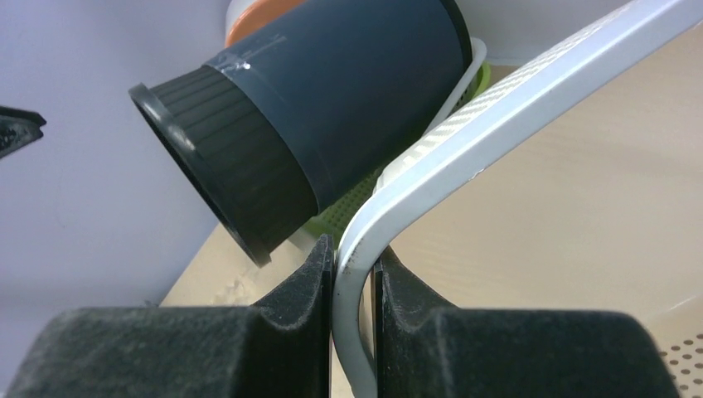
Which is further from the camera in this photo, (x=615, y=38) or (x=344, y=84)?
(x=344, y=84)

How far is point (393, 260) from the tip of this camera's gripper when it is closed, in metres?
0.04

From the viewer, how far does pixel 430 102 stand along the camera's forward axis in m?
0.43

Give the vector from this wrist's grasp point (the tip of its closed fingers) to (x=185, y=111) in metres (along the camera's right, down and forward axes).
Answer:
(-0.153, -0.098, 0.168)

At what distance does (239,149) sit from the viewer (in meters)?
0.32

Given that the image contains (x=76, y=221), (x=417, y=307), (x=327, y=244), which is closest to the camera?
(x=417, y=307)

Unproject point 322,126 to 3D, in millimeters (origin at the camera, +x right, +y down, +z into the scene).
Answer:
(-36, -78, 361)

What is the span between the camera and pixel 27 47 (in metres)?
0.56

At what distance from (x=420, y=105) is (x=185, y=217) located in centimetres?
59.6

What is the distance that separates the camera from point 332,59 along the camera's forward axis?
1.203 ft

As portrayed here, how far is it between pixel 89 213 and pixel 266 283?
0.38m

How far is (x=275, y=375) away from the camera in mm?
46

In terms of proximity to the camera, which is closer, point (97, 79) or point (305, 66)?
point (305, 66)

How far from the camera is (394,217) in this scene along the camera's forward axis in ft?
0.34

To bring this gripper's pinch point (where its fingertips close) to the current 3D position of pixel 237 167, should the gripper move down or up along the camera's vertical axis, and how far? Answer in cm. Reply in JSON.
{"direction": "up", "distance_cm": 4.9}

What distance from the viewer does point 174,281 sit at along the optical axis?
2.661 ft

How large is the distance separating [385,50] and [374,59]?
1.8 centimetres

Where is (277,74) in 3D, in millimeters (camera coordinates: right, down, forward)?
(-79, -126, 348)

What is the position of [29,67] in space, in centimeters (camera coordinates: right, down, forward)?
(-52.7, -21.8, 56.6)

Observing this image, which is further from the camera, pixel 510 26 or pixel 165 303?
pixel 165 303

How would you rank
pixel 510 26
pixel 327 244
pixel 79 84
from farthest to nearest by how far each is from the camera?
pixel 79 84 → pixel 510 26 → pixel 327 244

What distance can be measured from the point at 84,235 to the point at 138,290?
163 mm

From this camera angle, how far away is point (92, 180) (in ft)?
2.17

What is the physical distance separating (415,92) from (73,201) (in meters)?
0.65

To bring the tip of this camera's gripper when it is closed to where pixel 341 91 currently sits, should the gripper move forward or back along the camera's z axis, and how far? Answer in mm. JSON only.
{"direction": "forward", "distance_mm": 219}

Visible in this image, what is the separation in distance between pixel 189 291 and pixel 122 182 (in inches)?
9.91

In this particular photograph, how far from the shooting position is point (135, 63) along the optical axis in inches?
25.59
